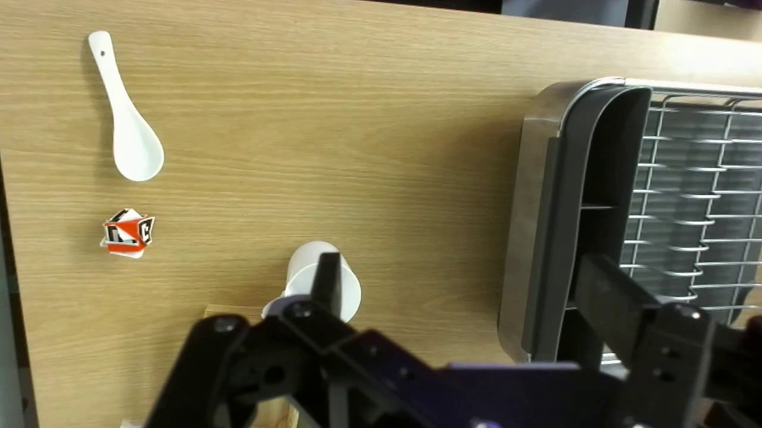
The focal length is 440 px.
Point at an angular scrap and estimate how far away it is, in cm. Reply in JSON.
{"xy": [128, 233], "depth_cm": 41.4}
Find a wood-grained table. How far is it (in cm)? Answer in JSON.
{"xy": [357, 149], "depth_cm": 46.9}
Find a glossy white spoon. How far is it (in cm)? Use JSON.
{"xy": [138, 145], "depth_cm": 42.0}
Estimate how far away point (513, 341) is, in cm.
46.5
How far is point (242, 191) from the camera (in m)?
0.456
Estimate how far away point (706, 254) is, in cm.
57.7
